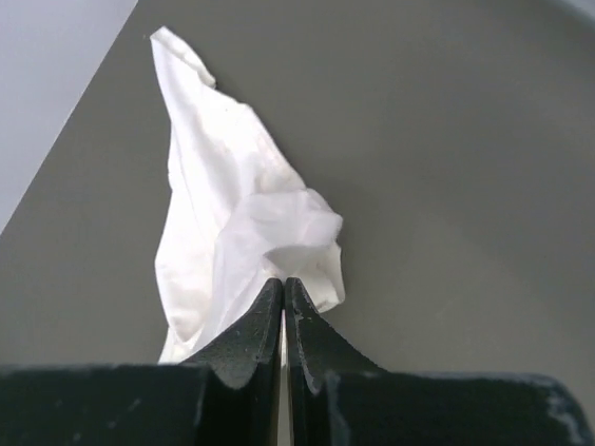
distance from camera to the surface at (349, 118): 40.8 cm
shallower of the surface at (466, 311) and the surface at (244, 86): the surface at (466, 311)
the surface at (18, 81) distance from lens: 50.7 cm
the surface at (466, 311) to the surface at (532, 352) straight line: 5.8 cm
